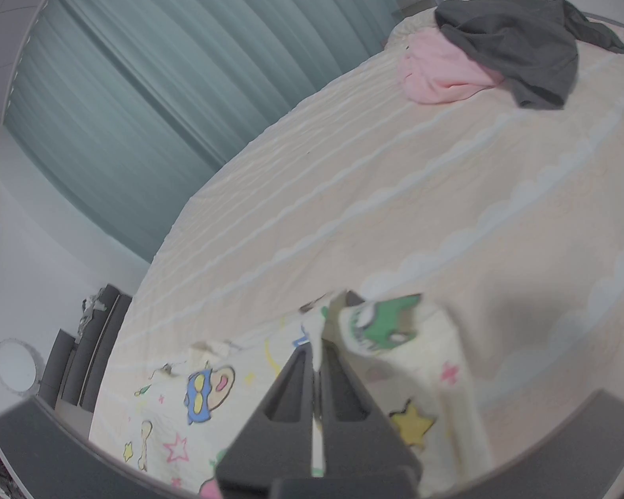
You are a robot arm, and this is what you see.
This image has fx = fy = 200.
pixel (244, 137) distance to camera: 1242 mm
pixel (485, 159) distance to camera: 124 mm
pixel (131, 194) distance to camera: 1379 mm
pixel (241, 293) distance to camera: 217 mm
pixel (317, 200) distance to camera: 232 mm
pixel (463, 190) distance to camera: 125 mm
